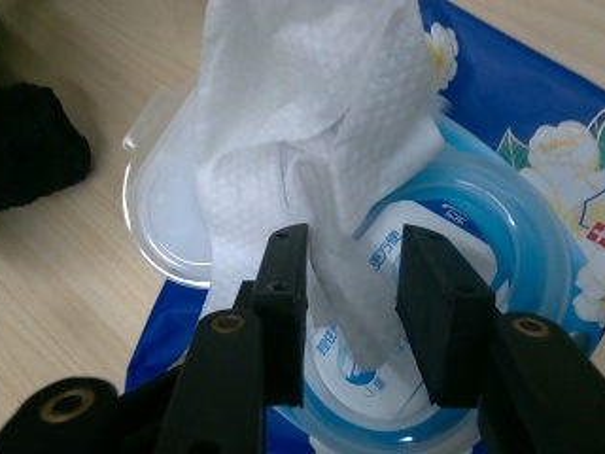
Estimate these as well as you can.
Measured in 3D, the distance from pixel [407, 36] to pixel [443, 97] is 2 in.
Between pixel [242, 252] and pixel [356, 157], the object deeper in the scene is pixel [242, 252].
The depth of the wet wipe seen at [309, 161] is 4 in.
In terms of distance to the camera, between pixel [443, 97] and pixel [407, 36] the larger belongs to pixel [443, 97].
Between pixel [269, 265] and pixel [571, 322], the nearer to the camera turns out to be pixel [269, 265].
